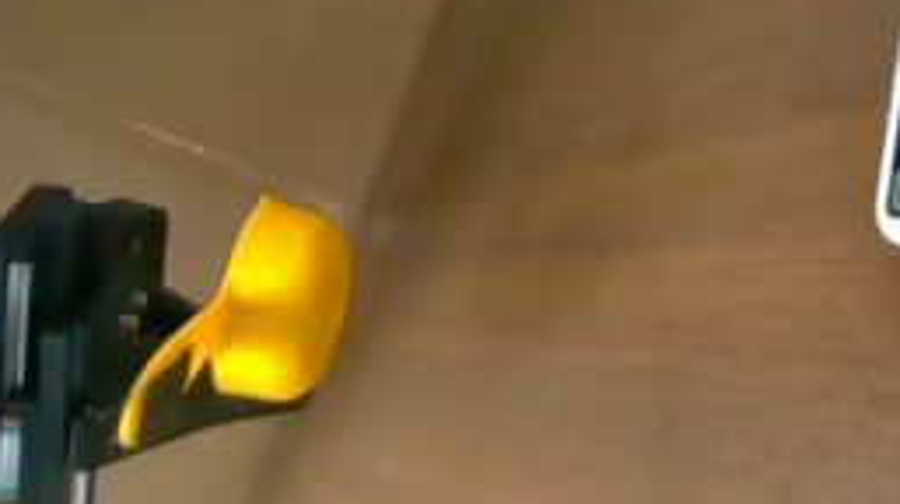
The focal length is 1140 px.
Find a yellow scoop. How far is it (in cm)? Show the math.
Position in the image: (264, 334)
Edge pixels: (198, 313), (307, 390)
Apparent size = sqrt((307 - 198)^2 + (390 - 313)^2) = 133 px
Physical size: about 4.2 cm
Distance from the camera = focal length * physical size / apparent size = 1140 * 4.2 / 133 = 36.0 cm
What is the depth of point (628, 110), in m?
0.556
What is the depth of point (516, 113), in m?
0.713
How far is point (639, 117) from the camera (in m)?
0.539
